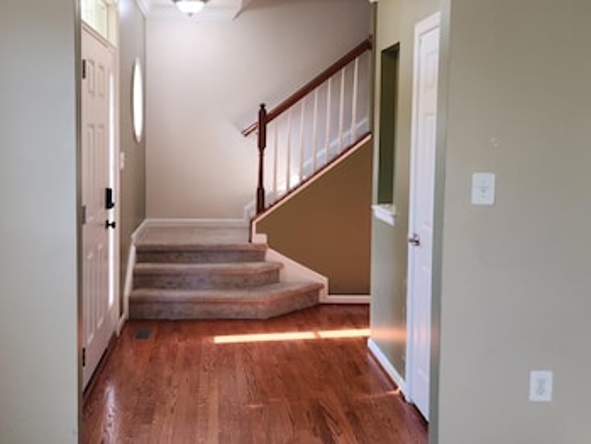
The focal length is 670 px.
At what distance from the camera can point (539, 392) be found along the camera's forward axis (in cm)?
276

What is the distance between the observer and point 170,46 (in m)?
6.91

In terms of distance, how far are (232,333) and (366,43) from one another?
321 cm

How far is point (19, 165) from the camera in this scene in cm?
246

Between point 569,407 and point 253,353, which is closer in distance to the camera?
point 569,407

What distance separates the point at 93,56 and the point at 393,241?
2097 millimetres

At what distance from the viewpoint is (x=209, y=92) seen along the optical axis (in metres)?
7.03

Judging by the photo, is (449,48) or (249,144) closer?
(449,48)

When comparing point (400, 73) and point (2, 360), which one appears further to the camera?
point (400, 73)

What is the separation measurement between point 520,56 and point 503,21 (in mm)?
150

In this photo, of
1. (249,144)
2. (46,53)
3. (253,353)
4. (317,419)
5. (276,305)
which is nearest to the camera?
(46,53)

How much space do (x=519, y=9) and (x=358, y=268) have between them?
3696 mm

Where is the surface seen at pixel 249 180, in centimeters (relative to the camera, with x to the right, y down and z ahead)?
(-49, -44, 713)

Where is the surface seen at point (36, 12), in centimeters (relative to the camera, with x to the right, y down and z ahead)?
(-96, -78, 241)

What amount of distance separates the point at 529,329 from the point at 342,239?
340cm

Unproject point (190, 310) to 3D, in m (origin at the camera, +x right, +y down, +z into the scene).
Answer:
(-0.85, 0.71, 5.39)

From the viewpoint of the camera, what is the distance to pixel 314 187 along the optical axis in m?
6.02

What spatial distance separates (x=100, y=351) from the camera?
13.9 ft

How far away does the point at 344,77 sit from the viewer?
6774 millimetres

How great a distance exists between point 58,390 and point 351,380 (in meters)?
2.02

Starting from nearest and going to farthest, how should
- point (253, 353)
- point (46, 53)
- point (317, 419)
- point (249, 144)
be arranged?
point (46, 53)
point (317, 419)
point (253, 353)
point (249, 144)

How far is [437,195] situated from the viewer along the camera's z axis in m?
2.72

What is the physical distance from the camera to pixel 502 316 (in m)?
2.72
